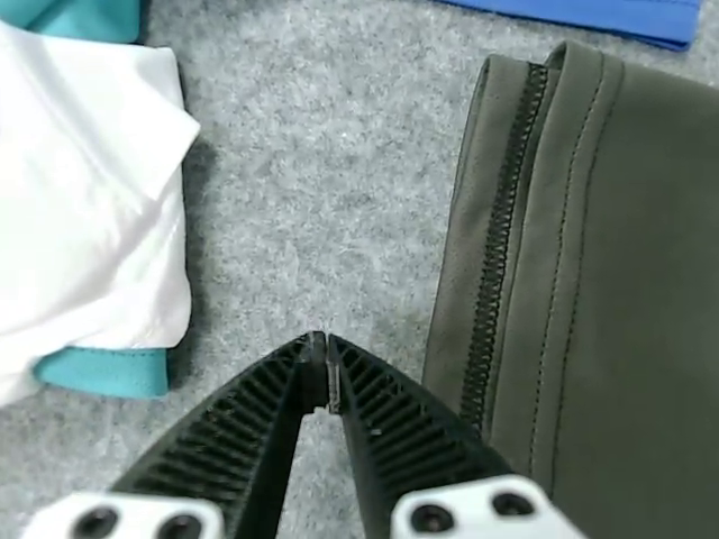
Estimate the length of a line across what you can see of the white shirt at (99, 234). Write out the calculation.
Physical size ≈ 9.7 cm
Endpoints: (99, 43), (99, 392)
Size in pixels = 392 − 43 = 349 px
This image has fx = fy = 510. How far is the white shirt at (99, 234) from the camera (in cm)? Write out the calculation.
Distance from the camera = focal length × physical size / size in pixels = 510 × 9.7 / 349 = 14.2 cm
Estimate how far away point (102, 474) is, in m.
0.153
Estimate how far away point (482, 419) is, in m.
0.146
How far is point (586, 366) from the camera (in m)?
0.148
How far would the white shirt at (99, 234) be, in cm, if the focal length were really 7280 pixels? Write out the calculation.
Distance from the camera = focal length × physical size / size in pixels = 7280 × 9.7 / 349 = 202.3 cm
